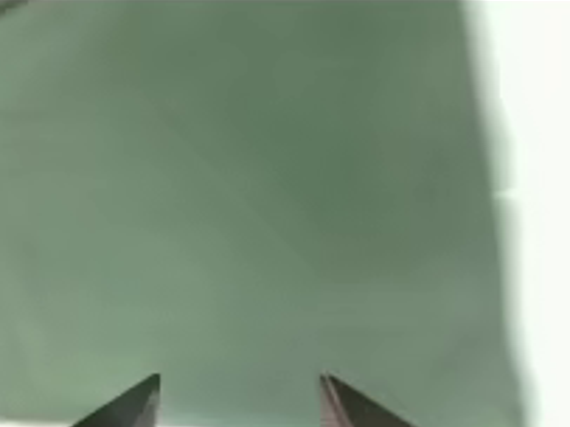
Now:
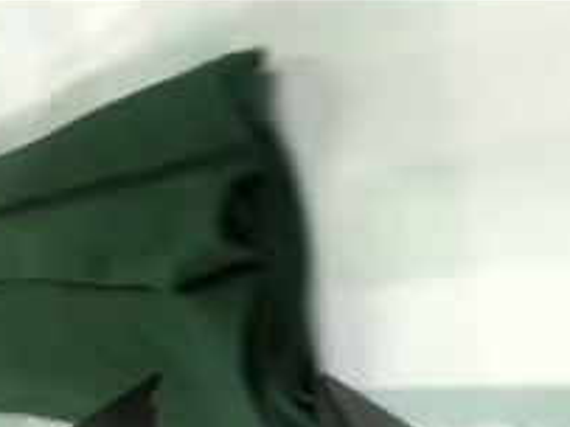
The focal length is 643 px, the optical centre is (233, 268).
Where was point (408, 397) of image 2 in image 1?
out of view
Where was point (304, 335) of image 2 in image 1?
out of view
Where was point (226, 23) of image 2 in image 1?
out of view
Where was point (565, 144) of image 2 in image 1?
out of view
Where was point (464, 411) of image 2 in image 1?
out of view
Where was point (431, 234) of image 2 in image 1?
out of view
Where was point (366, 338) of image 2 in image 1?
out of view
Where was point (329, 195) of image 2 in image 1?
out of view
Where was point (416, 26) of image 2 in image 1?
out of view
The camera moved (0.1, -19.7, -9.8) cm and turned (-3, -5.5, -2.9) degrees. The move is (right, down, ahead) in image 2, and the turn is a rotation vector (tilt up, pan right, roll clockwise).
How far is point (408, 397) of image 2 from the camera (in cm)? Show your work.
In image 1: out of view, so can't triangulate
Estimated depth ≈ 24.4 cm
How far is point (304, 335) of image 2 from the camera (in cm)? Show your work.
In image 1: out of view, so can't triangulate
Estimated depth ≈ 26.5 cm
